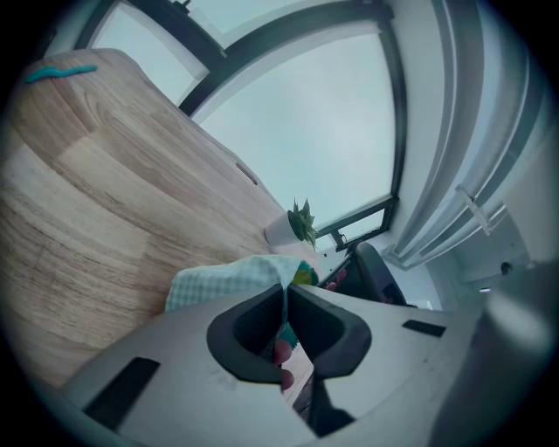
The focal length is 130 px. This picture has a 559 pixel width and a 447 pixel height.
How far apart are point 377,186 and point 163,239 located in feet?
5.278

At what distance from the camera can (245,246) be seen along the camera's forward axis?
1.026 feet

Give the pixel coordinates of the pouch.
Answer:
(226, 278)

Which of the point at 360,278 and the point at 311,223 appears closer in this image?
the point at 360,278

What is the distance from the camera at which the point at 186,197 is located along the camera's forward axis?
0.215 meters

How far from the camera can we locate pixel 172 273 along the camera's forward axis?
0.477ft

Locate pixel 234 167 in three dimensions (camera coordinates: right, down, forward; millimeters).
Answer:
(-162, -191, 423)

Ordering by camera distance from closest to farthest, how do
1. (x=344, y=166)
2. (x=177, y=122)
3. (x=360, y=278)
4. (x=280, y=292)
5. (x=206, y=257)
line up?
(x=280, y=292)
(x=360, y=278)
(x=206, y=257)
(x=177, y=122)
(x=344, y=166)

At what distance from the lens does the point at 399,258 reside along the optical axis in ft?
7.366

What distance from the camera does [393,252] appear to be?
2388 millimetres

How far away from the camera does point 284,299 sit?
0.327 feet

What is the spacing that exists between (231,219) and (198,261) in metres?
0.137

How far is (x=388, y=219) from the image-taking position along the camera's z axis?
5.398 ft

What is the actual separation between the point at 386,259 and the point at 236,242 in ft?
10.967

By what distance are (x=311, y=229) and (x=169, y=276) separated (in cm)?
36.9

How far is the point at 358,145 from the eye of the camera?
2.652ft

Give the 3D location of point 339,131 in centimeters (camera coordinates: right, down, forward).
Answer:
(37.8, -59.5, 72.2)

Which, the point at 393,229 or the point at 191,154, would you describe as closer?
the point at 191,154
